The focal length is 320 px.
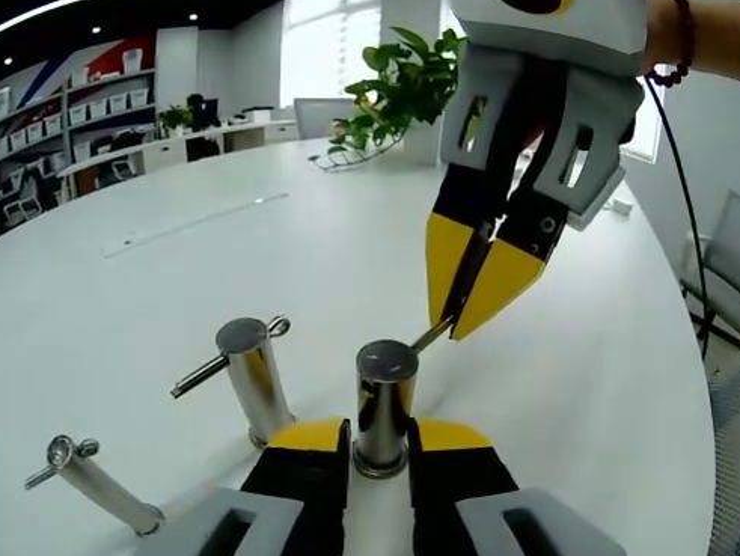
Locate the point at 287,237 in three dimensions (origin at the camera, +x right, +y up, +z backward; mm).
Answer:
(-89, 44, -334)

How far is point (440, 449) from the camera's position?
0.266 ft

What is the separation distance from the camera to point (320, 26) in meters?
2.984

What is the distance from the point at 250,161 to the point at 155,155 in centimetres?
221.5

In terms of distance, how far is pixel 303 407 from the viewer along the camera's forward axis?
0.153 metres

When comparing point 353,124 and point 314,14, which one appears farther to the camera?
point 314,14

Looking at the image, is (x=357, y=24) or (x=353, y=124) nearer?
(x=353, y=124)

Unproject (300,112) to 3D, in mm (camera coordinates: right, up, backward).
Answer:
(-359, 857, -1467)

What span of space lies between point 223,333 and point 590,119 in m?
0.153

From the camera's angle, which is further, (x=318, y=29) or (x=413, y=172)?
(x=318, y=29)

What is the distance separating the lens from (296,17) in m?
3.178

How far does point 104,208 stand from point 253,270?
1.616ft

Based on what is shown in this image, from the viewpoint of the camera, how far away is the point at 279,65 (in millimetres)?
3661

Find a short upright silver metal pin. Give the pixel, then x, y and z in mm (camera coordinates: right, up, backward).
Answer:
(385, 398), at (5, -37, -92)

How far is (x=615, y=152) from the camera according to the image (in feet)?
0.266

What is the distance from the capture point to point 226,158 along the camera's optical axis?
824 millimetres

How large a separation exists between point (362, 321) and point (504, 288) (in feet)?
0.401

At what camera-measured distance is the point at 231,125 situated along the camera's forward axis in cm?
301.1
